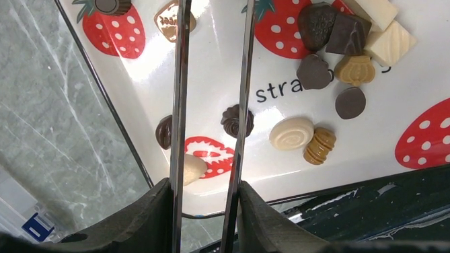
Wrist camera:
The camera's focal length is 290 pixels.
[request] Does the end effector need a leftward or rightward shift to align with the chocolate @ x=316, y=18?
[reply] That's right.
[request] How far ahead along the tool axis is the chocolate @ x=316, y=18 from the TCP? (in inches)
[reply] 4.7 inches ahead.
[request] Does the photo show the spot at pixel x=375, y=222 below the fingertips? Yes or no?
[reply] Yes.
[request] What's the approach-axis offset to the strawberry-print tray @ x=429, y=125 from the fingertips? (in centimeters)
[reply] Approximately 9.1 centimeters.
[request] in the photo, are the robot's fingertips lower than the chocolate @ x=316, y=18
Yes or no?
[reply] Yes.
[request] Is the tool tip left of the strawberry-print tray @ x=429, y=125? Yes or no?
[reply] yes
